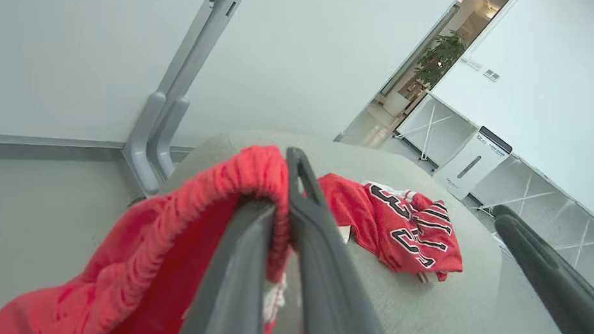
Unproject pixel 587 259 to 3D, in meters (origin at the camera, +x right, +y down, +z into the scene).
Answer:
(2.476, 0.783, 2.827)

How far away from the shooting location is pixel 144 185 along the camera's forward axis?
2.174 feet

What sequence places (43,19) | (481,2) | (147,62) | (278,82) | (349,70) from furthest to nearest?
(481,2) > (349,70) > (278,82) > (147,62) > (43,19)

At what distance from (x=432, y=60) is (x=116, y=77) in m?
4.740

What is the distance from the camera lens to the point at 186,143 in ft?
2.769

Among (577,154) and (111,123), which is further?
(577,154)

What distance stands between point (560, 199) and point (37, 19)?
3770 mm

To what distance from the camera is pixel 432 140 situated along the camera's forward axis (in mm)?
3629

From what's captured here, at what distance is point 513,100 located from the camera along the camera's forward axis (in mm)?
3197

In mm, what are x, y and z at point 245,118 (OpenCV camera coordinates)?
(-154, -145, 933)

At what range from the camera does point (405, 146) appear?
374.2 cm

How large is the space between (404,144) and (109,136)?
356.1 centimetres

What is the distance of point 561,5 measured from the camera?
3.023 meters

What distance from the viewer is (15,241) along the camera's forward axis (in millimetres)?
475

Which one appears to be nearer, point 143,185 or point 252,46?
point 143,185

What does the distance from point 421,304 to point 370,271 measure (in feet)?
0.270

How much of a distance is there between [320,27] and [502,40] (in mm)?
3343

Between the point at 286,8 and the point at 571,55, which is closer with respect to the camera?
the point at 286,8

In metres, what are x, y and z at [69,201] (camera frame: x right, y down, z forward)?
(-0.449, 0.071, 0.589)

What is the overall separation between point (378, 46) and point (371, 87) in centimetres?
22.1

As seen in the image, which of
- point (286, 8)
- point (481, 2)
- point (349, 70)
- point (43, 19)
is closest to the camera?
point (43, 19)

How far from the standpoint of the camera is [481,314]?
0.554 m

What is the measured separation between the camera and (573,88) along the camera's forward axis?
9.632 feet
